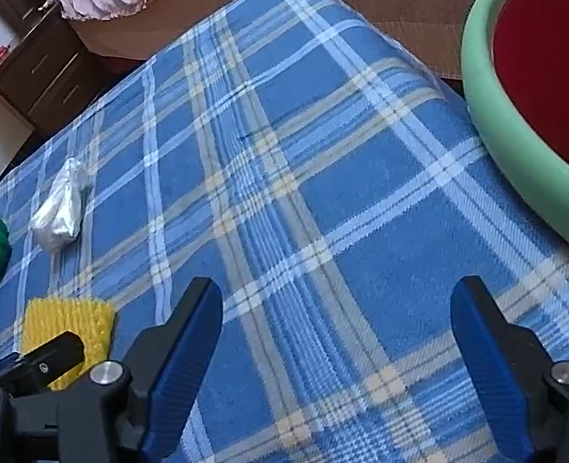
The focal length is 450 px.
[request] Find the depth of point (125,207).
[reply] approximately 29.8 centimetres
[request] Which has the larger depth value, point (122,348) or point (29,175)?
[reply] point (29,175)
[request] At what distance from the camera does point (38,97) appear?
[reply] approximately 157.4 centimetres
